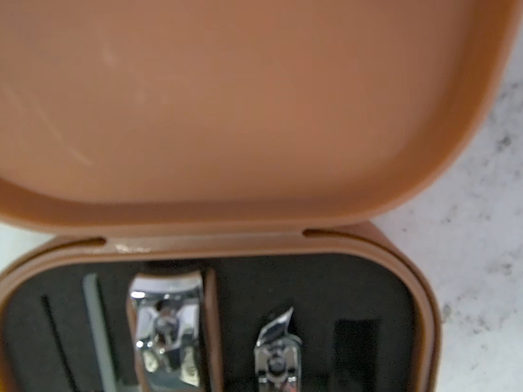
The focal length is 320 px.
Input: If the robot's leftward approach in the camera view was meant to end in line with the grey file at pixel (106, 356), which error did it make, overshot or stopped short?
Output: stopped short
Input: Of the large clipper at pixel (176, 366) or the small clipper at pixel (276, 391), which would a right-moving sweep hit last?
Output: the small clipper
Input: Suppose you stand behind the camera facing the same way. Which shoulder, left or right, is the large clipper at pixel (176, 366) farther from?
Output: right
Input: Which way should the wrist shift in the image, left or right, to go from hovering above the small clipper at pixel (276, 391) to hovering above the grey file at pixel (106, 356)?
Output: left
